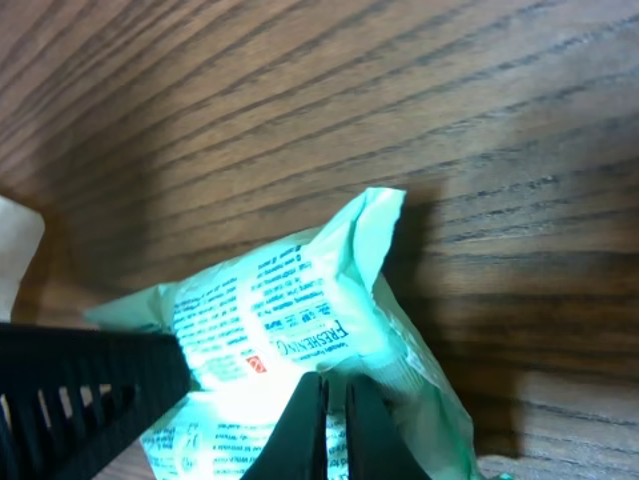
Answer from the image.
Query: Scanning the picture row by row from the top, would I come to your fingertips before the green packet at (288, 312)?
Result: no
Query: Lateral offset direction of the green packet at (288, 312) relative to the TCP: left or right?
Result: left
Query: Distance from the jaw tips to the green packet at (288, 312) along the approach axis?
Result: 6mm
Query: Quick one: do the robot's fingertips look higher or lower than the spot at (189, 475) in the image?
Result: higher
